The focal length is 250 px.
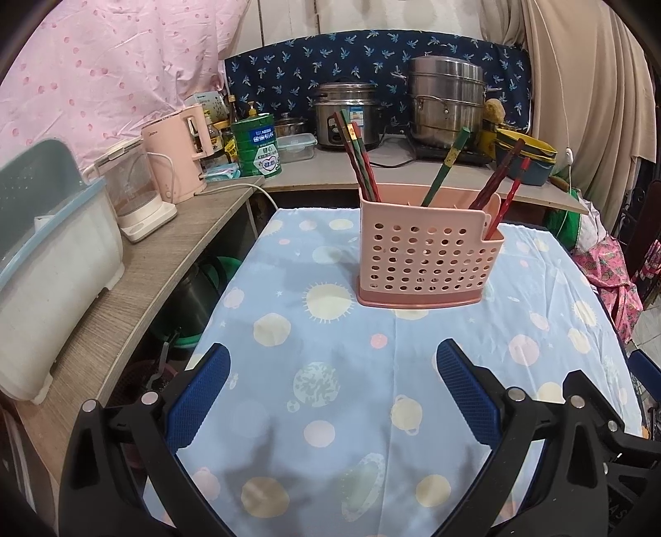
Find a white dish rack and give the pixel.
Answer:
(49,281)

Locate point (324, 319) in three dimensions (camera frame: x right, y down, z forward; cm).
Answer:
(-0.8, 6.5, 31.8)

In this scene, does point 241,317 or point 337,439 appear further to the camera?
point 241,317

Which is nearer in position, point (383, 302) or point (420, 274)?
point (420, 274)

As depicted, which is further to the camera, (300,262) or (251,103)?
(251,103)

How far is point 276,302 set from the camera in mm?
342

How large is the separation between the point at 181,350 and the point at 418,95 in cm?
100.0

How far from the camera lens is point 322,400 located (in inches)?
9.39

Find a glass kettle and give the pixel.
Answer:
[132,194]

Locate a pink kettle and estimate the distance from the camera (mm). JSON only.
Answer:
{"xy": [177, 153], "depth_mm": 516}

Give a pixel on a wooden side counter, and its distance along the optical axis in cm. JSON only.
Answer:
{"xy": [136, 289], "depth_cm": 32.3}

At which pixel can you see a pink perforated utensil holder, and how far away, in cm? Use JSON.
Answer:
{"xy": [426, 256], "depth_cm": 27.5}

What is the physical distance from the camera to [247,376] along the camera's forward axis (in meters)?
0.261

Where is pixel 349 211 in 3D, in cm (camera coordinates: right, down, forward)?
(3.9, -11.8, 52.6)

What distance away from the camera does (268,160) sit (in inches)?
26.41

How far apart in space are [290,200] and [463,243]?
52.2cm

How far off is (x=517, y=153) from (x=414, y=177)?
460 mm

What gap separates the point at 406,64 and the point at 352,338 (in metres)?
1.115

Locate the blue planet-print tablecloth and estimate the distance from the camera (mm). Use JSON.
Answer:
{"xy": [331, 372], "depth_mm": 262}

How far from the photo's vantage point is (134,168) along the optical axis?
19.38 inches

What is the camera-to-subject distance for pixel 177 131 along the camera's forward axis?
488 mm

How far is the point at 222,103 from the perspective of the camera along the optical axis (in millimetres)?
969

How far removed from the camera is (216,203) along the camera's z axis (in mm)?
541
